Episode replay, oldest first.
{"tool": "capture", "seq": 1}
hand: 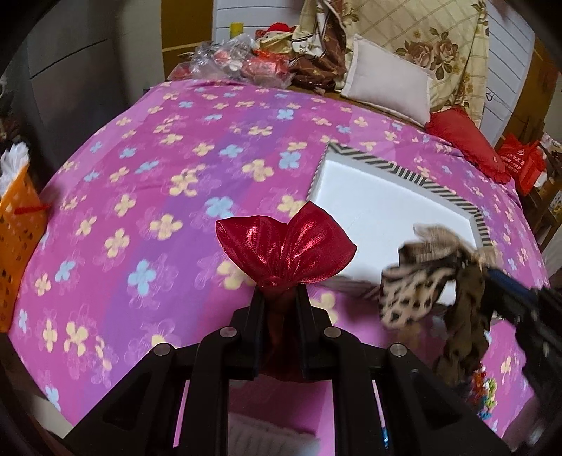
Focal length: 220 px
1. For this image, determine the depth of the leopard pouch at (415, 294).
Approx. 0.108 m
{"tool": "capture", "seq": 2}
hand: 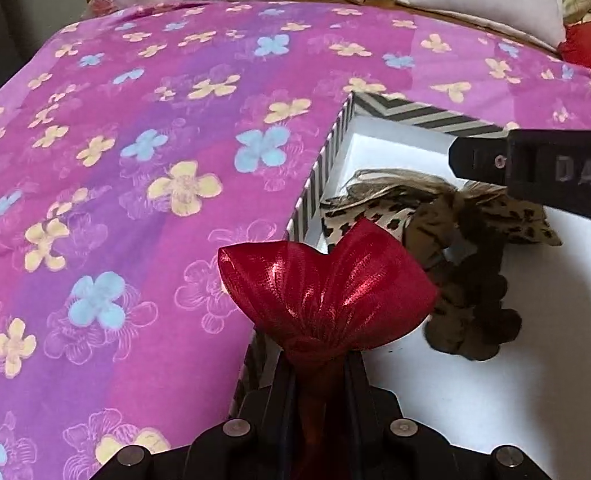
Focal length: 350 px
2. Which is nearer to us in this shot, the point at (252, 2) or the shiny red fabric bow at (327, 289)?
The shiny red fabric bow at (327, 289)
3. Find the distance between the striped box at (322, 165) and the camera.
Approx. 0.173 m
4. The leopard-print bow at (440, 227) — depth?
Approx. 0.157 m
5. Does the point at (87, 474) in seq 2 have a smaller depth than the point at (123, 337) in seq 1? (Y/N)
Y
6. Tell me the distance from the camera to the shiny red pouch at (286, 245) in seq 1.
Approx. 0.116 m
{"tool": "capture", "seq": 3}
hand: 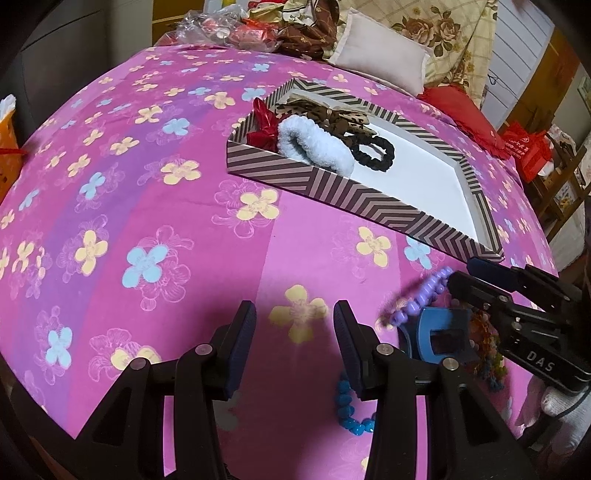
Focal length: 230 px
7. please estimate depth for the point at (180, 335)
Approx. 0.128 m
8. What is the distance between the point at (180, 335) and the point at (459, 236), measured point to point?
Approx. 0.254 m
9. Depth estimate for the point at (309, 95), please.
Approx. 0.309 m
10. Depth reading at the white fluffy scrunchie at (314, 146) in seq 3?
Approx. 0.190 m
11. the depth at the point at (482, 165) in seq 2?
Approx. 0.123 m
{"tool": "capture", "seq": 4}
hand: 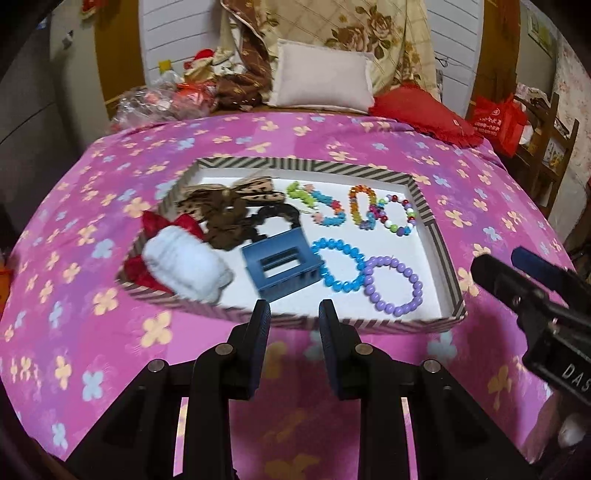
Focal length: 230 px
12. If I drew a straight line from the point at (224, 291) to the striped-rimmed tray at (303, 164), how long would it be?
Approx. 0.207 m
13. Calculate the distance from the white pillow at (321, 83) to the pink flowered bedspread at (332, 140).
Approx. 0.475 m
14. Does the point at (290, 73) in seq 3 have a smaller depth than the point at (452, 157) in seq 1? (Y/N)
Y
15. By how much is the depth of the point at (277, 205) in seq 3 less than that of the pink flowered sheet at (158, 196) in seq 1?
0.070 m
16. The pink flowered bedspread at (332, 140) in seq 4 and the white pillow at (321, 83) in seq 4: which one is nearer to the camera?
The pink flowered bedspread
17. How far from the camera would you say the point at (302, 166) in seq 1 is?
Approx. 0.327 m
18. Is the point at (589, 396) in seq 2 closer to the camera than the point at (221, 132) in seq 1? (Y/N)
Y
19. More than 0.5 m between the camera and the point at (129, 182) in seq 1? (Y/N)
N
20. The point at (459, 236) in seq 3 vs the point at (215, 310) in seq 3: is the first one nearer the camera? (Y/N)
N
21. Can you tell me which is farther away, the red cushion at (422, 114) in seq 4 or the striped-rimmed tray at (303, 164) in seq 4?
The red cushion
